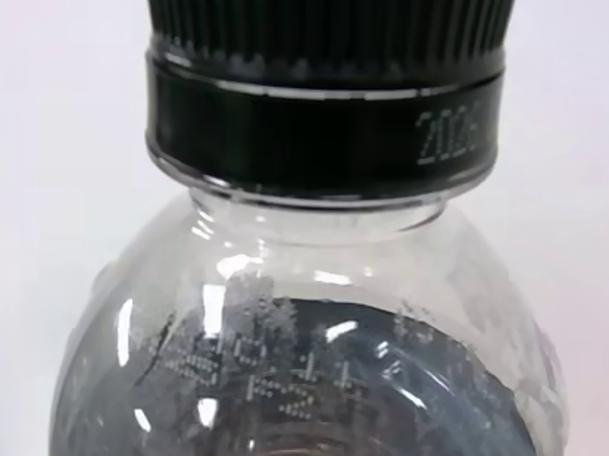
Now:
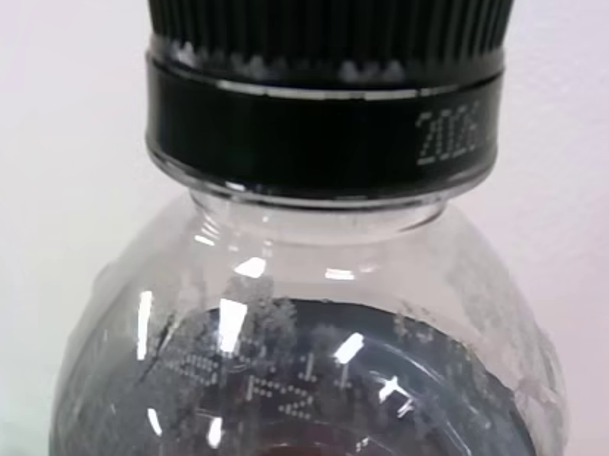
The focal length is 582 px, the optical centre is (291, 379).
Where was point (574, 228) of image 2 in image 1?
out of view
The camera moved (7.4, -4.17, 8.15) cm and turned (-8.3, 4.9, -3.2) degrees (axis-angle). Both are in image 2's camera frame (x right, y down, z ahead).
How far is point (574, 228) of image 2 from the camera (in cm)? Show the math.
Same point in image 1: out of view, so can't triangulate
Depth: about 24.9 cm
